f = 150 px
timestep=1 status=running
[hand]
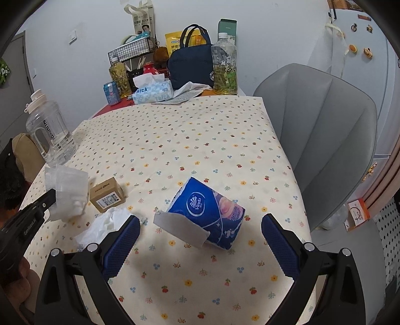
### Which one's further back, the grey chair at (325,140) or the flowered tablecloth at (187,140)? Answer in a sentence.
The farther one is the grey chair.

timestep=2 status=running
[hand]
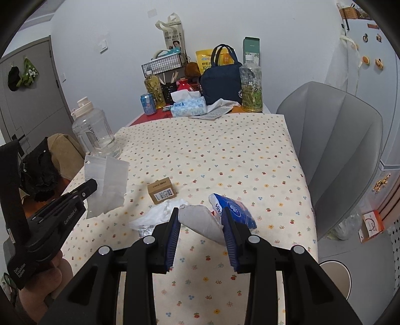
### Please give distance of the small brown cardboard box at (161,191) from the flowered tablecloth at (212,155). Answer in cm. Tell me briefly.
Best guess: 16.1 cm.

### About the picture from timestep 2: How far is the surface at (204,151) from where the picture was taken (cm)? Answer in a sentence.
I'd say 38.6 cm.

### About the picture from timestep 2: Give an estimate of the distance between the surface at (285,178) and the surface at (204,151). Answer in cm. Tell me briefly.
approx 20.6 cm

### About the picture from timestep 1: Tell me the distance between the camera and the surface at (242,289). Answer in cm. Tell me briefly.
Around 11.6 cm.

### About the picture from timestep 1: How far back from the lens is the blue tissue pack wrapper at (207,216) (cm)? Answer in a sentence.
The depth is 14.4 cm.

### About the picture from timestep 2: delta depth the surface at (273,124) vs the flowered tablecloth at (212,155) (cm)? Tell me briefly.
Something like 7.8 cm.

